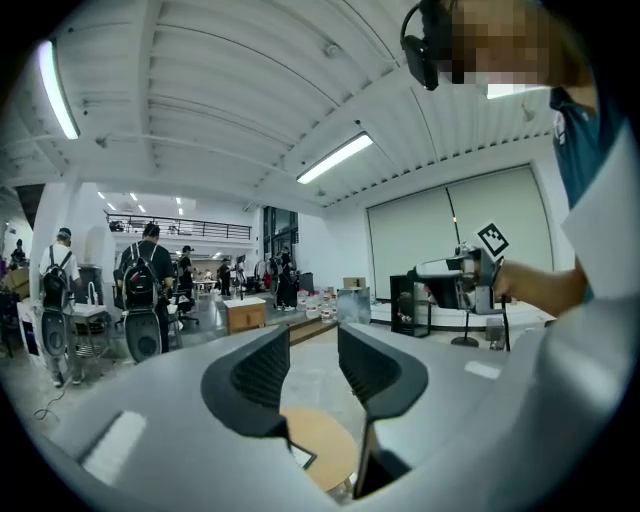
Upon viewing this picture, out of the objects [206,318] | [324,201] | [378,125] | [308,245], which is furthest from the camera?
[308,245]

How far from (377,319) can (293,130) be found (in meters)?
3.658

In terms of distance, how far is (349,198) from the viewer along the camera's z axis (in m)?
3.531

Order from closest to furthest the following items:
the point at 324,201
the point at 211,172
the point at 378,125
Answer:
the point at 378,125, the point at 211,172, the point at 324,201

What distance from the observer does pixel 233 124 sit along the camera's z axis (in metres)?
1.278

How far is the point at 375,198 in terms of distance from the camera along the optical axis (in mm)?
3085

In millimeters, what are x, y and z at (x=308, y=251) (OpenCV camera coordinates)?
(-294, -89, 4662)

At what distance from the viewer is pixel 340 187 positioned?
3086mm

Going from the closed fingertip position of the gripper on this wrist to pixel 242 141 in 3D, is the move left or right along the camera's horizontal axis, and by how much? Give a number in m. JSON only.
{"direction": "left", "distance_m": 0.990}

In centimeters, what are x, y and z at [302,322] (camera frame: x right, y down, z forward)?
(-30.8, 136.7, 284.7)

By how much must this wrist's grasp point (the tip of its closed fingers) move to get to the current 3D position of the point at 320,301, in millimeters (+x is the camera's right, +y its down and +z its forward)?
(49, 997, 3140)

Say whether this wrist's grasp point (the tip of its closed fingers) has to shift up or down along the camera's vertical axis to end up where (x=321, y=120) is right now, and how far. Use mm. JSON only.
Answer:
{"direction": "up", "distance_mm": 1615}

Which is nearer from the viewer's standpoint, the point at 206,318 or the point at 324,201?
the point at 206,318

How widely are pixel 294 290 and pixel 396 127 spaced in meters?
3.703

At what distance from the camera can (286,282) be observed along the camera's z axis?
3.515 meters

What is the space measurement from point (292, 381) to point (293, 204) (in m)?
3.307

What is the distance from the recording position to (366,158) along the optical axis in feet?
7.029

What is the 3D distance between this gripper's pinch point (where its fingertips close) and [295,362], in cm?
221.2

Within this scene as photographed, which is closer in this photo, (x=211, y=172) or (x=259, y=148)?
(x=259, y=148)

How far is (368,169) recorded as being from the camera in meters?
2.447

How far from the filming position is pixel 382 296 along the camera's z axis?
318.2 centimetres

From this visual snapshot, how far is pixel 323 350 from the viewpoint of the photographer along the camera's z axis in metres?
2.078

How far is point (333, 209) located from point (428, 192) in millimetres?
2314

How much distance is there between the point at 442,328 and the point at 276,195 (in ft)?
13.581

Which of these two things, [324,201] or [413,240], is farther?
[324,201]

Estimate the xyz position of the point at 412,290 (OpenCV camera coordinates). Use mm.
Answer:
(1555, 596, 2202)

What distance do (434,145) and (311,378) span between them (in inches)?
143.14
